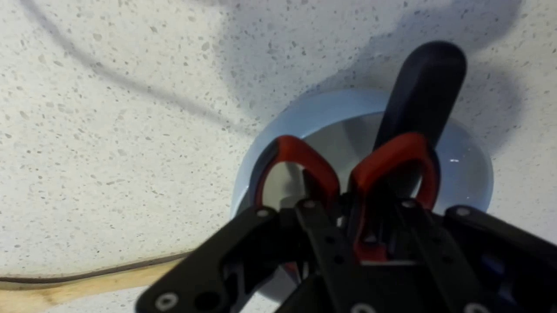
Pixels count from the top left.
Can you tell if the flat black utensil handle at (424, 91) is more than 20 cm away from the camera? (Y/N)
N

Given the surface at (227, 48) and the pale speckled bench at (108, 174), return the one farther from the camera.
The pale speckled bench at (108, 174), by depth.

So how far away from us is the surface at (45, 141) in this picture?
Around 20.9 cm.

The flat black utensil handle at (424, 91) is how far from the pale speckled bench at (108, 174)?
Approximately 21.1 cm.

